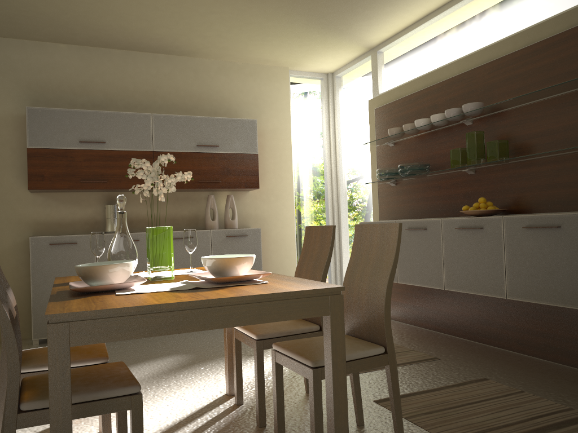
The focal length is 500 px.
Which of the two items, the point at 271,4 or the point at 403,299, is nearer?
the point at 271,4

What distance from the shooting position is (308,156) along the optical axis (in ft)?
21.0

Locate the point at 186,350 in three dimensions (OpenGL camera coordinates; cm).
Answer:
(-87, -114, -425)

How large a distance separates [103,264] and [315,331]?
1191mm

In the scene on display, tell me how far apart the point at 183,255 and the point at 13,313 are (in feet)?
11.2

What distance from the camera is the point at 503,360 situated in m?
3.59

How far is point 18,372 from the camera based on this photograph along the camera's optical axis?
64.6 inches

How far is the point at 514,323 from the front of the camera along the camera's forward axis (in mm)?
3783

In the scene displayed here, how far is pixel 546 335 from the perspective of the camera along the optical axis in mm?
3530

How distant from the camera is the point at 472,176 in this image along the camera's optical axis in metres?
4.13

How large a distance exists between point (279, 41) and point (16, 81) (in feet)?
8.81

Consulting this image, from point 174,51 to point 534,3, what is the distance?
3.58 meters

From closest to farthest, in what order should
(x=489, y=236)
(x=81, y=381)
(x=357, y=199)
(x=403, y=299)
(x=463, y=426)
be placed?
(x=81, y=381) < (x=463, y=426) < (x=489, y=236) < (x=403, y=299) < (x=357, y=199)

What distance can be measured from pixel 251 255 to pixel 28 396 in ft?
3.10

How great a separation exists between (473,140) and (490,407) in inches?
78.8

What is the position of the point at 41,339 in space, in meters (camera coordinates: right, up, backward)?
(-2.43, -1.21, -4.92)

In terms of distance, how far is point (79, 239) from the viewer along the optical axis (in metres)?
4.86

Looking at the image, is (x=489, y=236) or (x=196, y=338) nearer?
(x=489, y=236)

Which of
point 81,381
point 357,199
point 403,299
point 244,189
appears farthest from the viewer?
point 357,199

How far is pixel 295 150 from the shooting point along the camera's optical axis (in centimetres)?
633

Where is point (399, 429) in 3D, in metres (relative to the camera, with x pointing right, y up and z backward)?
(0.49, -0.95, -2.23)

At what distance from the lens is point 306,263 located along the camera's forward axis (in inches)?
117

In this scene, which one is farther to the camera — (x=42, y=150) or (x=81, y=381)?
(x=42, y=150)
